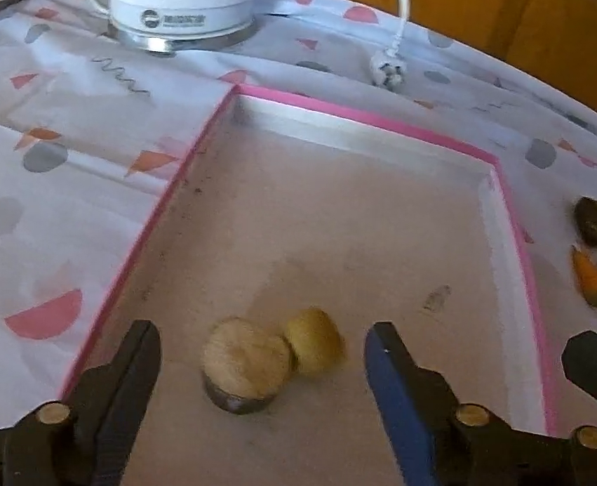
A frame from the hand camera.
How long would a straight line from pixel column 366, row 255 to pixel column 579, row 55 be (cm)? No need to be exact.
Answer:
From pixel column 366, row 255 to pixel column 579, row 55 it is 42 centimetres.
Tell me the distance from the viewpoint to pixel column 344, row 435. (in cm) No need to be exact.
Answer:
The camera sees pixel column 344, row 435 at a depth of 16 centimetres.
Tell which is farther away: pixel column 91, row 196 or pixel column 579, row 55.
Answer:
From the camera's viewpoint, the farther of pixel column 91, row 196 and pixel column 579, row 55 is pixel column 579, row 55.
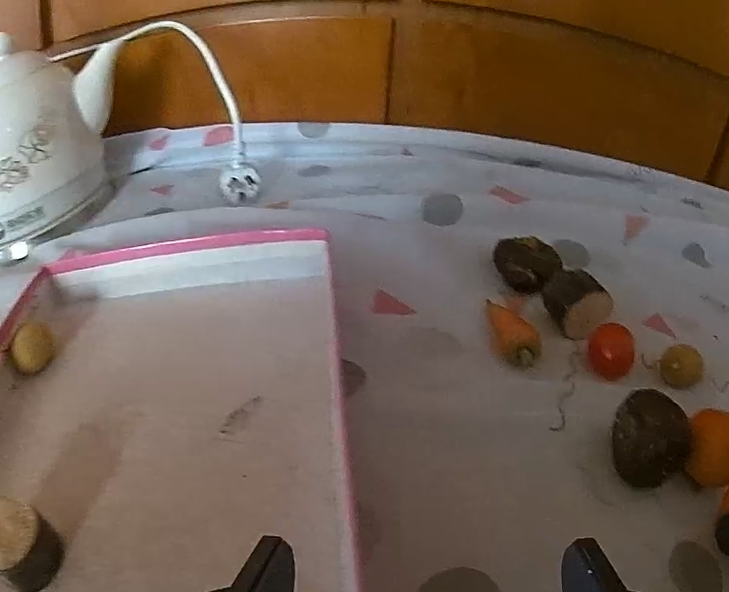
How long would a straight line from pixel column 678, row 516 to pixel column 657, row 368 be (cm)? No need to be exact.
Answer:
From pixel column 678, row 516 to pixel column 657, row 368 it is 11 centimetres.
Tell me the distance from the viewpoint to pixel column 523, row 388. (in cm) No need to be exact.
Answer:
The camera sees pixel column 523, row 388 at a depth of 23 centimetres.
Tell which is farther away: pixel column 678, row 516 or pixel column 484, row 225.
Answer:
From the camera's viewpoint, the farther of pixel column 678, row 516 and pixel column 484, row 225 is pixel column 484, row 225.
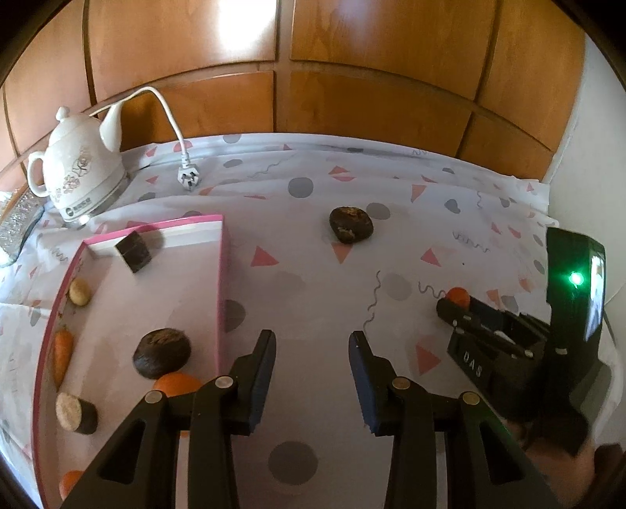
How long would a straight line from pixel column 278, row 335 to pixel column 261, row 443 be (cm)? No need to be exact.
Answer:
From pixel column 278, row 335 to pixel column 261, row 443 it is 8 centimetres.
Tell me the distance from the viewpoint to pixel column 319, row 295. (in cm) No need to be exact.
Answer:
The camera sees pixel column 319, row 295 at a depth of 20 centimetres.
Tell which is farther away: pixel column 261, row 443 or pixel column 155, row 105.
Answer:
From the camera's viewpoint, the farther of pixel column 261, row 443 and pixel column 155, row 105 is pixel column 155, row 105.
